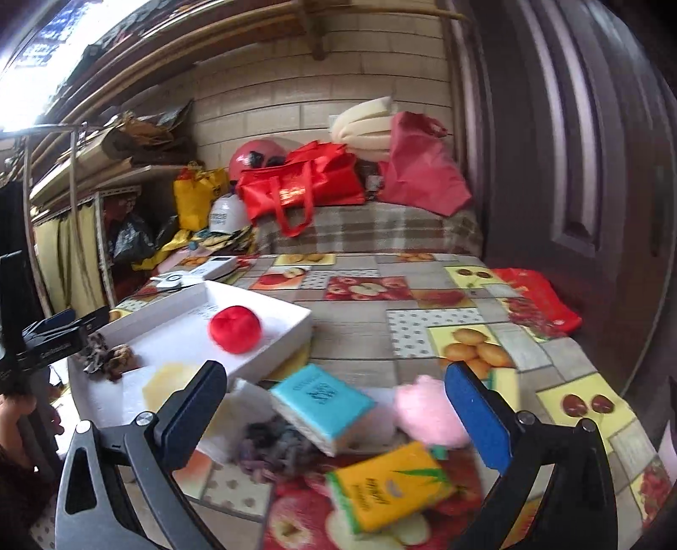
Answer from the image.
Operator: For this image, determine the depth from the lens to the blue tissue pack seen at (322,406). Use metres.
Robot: 0.179 m.
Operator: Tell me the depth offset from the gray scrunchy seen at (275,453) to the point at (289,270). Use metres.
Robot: 0.459 m.
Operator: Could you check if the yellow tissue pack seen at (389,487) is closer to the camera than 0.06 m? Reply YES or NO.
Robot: NO.
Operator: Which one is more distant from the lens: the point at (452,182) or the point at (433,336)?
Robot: The point at (452,182).
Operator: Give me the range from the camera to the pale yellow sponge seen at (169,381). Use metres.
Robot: 0.165 m.
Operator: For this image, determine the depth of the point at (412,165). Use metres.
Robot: 0.700 m.
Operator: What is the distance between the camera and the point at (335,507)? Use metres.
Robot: 0.136 m.
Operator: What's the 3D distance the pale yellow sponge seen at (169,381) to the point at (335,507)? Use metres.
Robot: 0.156 m.
